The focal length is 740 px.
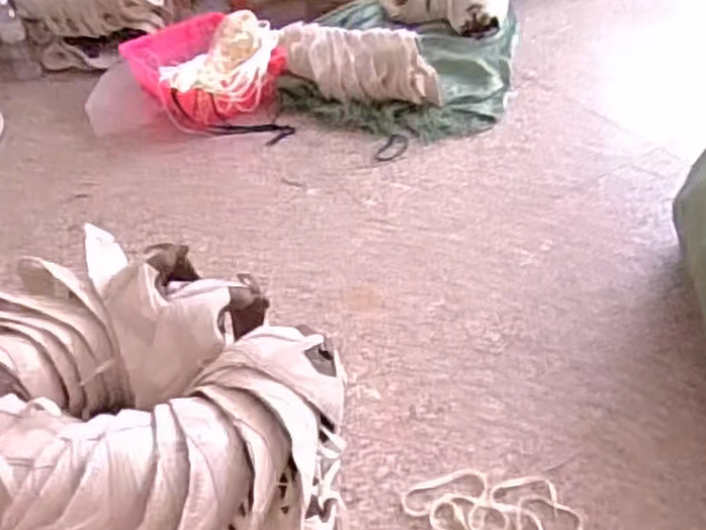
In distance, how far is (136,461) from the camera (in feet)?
2.08

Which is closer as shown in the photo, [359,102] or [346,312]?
[346,312]

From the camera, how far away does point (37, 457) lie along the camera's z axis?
2.109 feet

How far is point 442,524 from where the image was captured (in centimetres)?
94.8

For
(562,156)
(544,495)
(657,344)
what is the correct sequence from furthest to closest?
(562,156), (657,344), (544,495)

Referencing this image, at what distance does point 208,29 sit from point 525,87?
78.1cm

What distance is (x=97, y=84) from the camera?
1.83 metres

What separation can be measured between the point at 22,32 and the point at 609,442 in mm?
1696

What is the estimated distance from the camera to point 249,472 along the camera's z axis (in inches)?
26.06

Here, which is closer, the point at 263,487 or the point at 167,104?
the point at 263,487

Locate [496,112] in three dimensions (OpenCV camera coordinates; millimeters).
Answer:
(322, -343, 1672)

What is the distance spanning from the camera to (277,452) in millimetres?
665

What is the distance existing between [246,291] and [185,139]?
3.205 ft

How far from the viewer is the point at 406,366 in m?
1.15

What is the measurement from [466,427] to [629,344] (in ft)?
0.99

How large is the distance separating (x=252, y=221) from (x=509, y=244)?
487mm

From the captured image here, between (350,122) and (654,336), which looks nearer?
(654,336)

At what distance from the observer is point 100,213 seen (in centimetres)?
147.1

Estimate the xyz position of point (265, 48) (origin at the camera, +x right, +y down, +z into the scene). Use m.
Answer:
(-0.207, -0.513, 1.755)

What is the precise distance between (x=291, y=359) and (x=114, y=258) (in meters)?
0.26

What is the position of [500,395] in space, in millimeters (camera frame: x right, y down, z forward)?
(219, 195, 1104)

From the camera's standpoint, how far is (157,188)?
1531 mm

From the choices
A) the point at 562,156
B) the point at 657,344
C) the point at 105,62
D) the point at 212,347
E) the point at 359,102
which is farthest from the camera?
the point at 105,62
